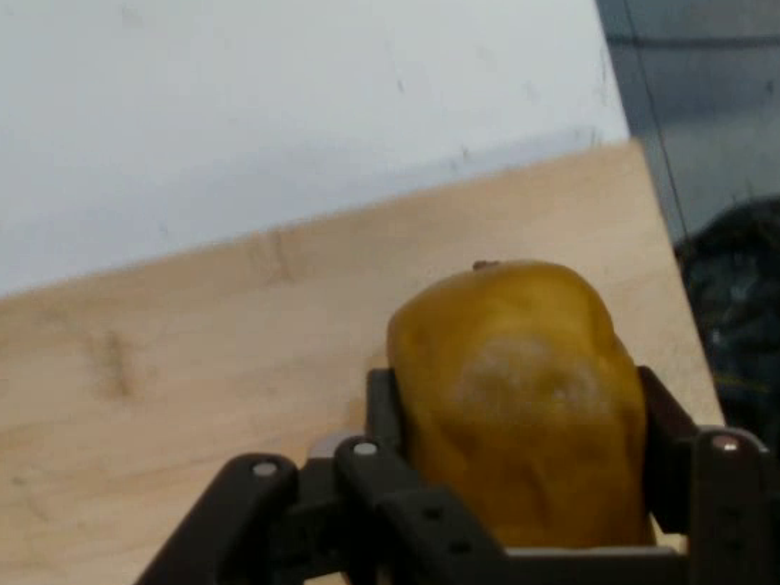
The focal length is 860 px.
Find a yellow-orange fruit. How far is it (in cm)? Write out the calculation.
Pixel: (520, 402)
Edge pixels: (405, 414), (643, 397)
Size in pixels = √((643 - 405)² + (414 - 397)²) = 239 px
Physical size ≈ 4.5 cm
Distance from the camera = focal length × physical size / size in pixels = 860 × 4.5 / 239 = 16.2 cm
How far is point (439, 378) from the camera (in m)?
0.165
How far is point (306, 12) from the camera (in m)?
0.329
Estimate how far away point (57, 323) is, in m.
0.297
